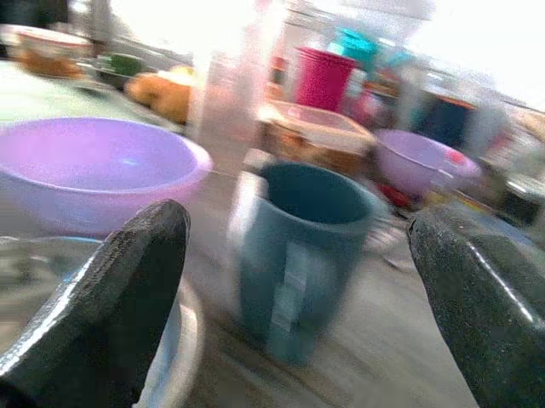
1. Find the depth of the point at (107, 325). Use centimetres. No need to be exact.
approximately 6 centimetres
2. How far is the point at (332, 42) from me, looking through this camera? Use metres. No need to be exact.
approximately 0.67 metres
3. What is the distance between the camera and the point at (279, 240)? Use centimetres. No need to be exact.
approximately 16 centimetres
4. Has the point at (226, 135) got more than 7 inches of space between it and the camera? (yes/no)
yes
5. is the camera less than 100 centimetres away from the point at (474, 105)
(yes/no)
yes
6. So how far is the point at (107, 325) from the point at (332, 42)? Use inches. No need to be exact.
approximately 28 inches
